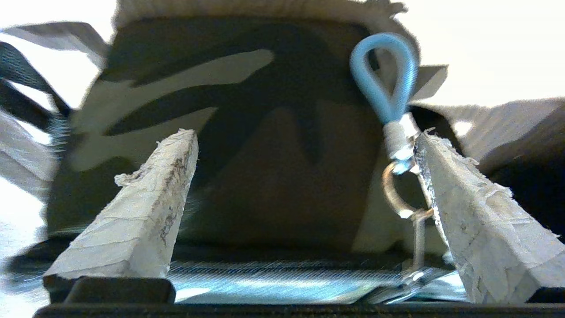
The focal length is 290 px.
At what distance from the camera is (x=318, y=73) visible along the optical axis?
176mm

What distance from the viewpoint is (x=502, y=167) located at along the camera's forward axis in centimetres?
35.4

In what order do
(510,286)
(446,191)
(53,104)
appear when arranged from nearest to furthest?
(510,286) < (446,191) < (53,104)

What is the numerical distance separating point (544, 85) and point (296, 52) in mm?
240

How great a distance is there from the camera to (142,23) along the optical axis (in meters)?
0.195

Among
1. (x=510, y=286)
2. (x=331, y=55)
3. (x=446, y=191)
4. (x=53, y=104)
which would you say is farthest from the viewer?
(x=53, y=104)

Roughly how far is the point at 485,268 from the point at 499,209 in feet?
0.056

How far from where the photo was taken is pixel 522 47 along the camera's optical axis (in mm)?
225

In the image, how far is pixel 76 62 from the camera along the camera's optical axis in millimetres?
243

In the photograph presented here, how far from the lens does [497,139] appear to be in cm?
31.9

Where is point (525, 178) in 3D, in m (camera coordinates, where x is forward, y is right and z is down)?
(0.331, 0.286, 0.020)

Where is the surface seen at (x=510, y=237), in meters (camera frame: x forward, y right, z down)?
(0.071, 0.057, 0.019)

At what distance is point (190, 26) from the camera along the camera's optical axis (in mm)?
190

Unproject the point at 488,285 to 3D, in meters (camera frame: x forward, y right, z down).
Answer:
(0.075, 0.055, 0.033)

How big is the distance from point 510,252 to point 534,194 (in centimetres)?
33.8

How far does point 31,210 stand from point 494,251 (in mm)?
443

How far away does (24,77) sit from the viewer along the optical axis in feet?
0.836

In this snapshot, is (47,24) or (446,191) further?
(47,24)

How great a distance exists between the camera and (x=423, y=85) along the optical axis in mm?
263

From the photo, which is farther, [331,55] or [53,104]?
[53,104]

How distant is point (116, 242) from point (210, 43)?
14.9cm

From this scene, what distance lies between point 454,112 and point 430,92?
0.147 ft
